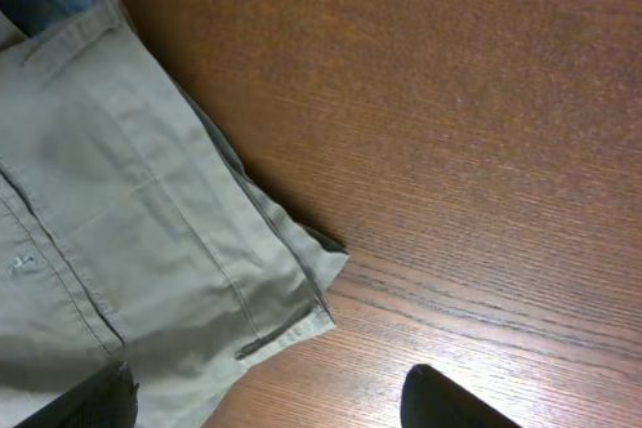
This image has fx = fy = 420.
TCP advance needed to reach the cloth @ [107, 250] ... 14.8 cm
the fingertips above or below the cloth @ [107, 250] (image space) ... below
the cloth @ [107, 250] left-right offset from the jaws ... left: 9.6 cm
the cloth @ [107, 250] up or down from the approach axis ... down
